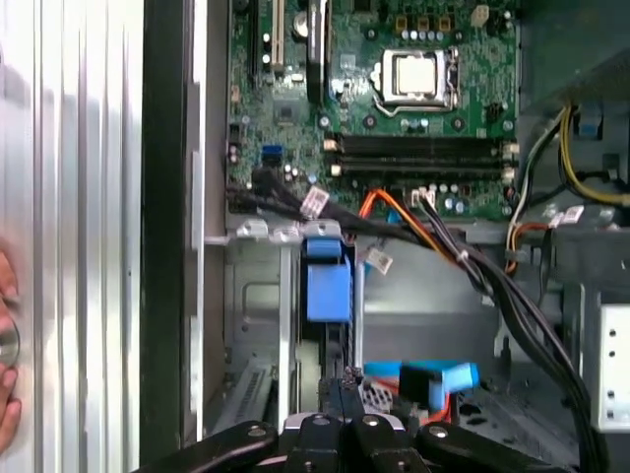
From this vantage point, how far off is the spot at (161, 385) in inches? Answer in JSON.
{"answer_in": 6.8}

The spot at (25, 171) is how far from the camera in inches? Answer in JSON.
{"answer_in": 13.6}

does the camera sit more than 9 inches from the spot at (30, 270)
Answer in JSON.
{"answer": true}

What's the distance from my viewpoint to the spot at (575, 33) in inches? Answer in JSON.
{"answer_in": 10.6}

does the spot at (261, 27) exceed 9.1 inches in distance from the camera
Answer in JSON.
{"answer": true}

